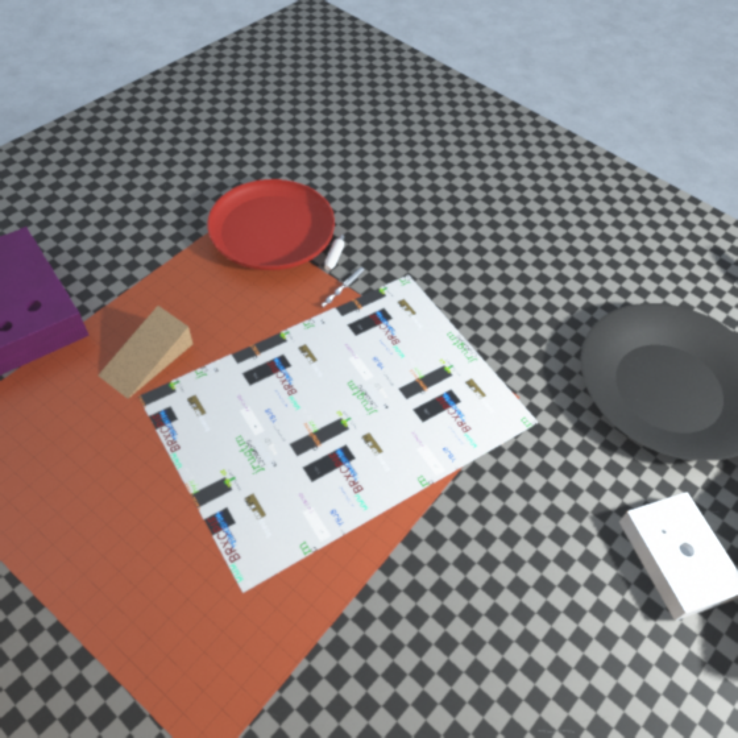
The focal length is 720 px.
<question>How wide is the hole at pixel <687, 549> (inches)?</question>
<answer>0.5 inches</answer>
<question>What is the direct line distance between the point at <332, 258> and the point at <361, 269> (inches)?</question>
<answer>1.3 inches</answer>
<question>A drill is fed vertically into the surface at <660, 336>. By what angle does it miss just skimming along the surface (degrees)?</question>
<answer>65°</answer>
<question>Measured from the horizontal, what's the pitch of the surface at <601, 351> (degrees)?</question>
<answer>29°</answer>
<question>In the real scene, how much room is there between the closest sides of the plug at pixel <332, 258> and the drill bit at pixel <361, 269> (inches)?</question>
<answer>0.8 inches</answer>
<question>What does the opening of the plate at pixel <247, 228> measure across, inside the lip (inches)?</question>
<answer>5.2 inches</answer>
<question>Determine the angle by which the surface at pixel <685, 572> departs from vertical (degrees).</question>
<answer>90°</answer>
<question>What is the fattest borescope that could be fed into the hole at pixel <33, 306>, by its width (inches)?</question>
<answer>0.5 inches</answer>
